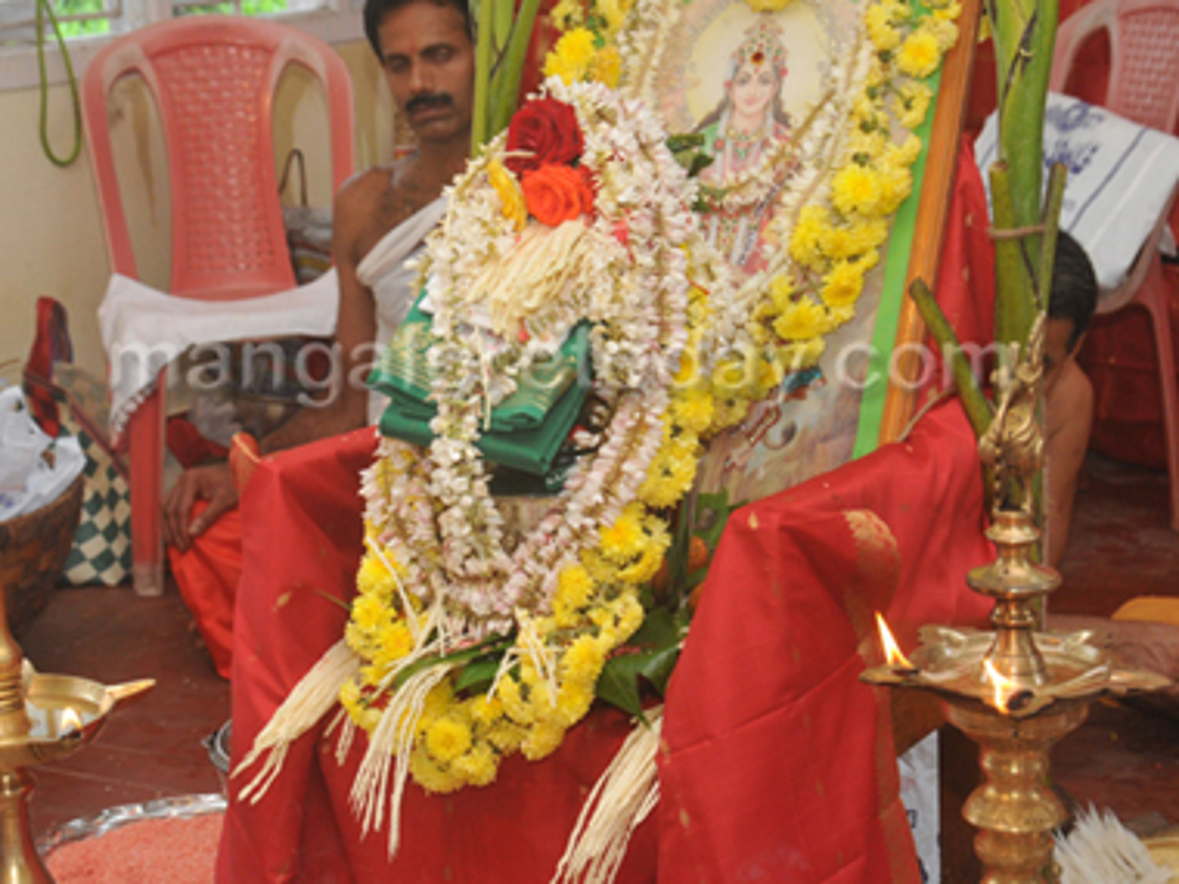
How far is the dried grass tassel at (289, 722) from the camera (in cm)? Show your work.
Edge pixels: (353, 651), (239, 794)
Real size ≈ 22.4 cm
Size in pixels = √((353 − 239)² + (794 − 651)²) = 183 px
Focal length ≈ 1710 px
Distance from the camera = focal length × real size / size in pixels = 1710 × 22.4 / 183 = 209.3 cm
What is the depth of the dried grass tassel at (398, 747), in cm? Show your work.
Edge pixels: (439, 664), (387, 855)
Real size ≈ 23.0 cm
Size in pixels = √((439 − 387)² + (855 − 664)²) = 198 px
Distance from the camera = focal length × real size / size in pixels = 1710 × 23.0 / 198 = 198.6 cm
